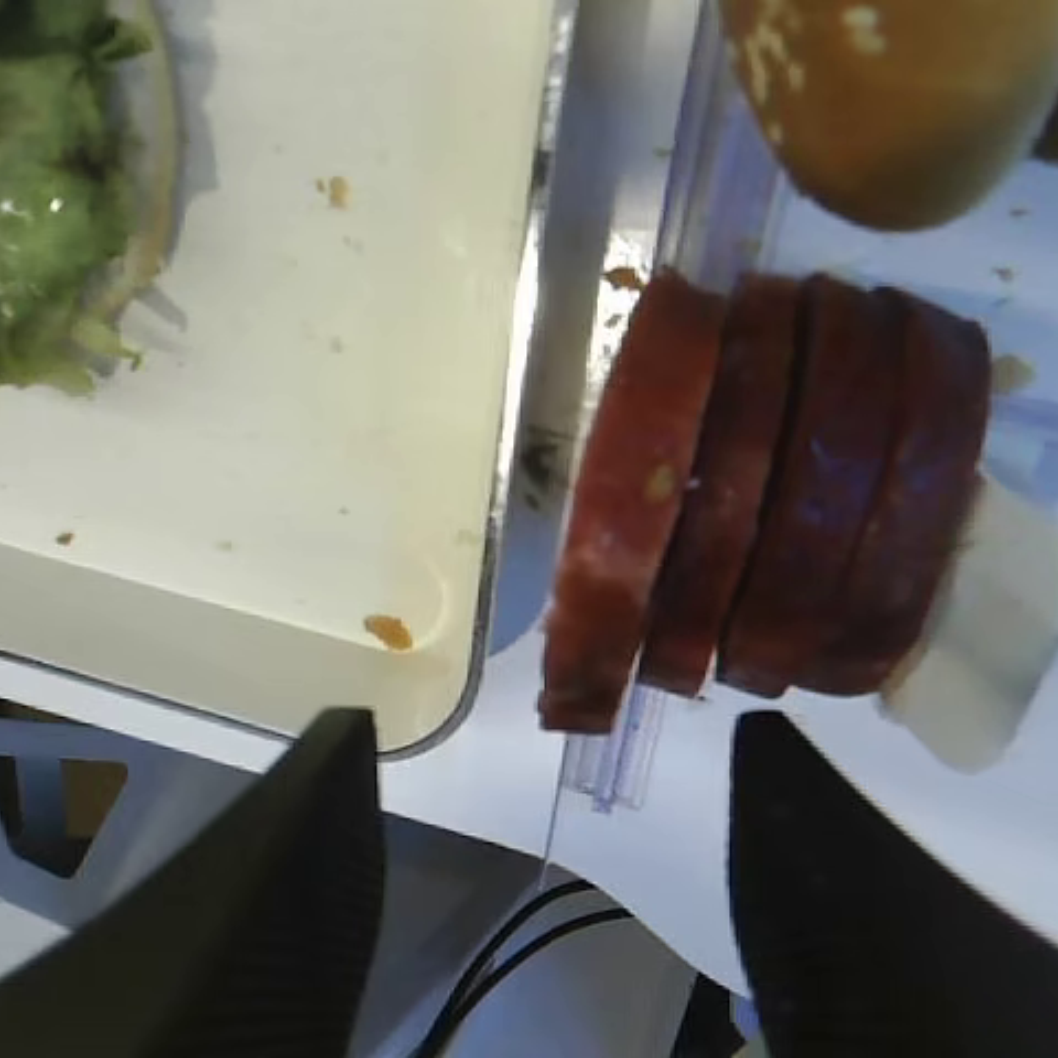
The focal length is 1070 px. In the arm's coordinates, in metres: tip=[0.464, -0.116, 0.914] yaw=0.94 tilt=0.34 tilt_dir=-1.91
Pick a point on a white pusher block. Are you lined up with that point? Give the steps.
White pusher block: pixel (992, 620)
Spot straight below the gripper: (595, 708)
Error right in the image: about 0.045 m
Error up in the image: about 0.007 m
Image right, in the arm's axes = (cos(yaw), sin(yaw)) = (cos(0.94), sin(0.94)) = (0.590, 0.808)
Image up, in the arm's axes = (-sin(yaw), cos(yaw)) = (-0.808, 0.590)
Move = error right * image right + error up * image up = 0.045 * (0.590, 0.808) + 0.007 * (-0.808, 0.590) = (0.021, 0.040) m
New position = tip + move = (0.464, -0.116) + (0.021, 0.040) = (0.485, -0.076) m
Length of the move = sqrt(0.021^2 + 0.040^2) = 0.045 m
Lined up (within 0.02 m)? 0.045 >= 0.02, so no
